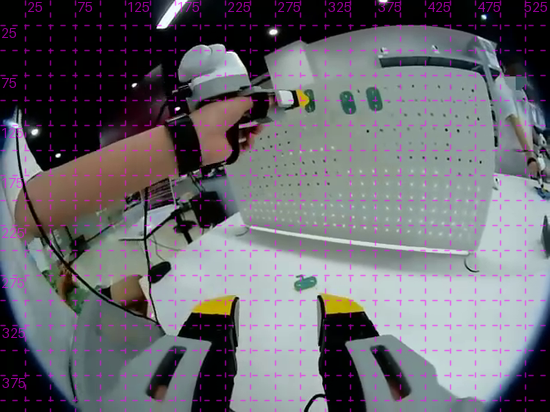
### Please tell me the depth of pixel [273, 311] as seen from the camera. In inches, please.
11.7

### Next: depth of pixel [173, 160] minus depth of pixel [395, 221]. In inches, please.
-7.4

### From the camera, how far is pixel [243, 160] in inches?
19.8

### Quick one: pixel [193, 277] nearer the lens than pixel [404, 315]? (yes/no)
No.

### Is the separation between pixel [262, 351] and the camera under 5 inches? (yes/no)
No.

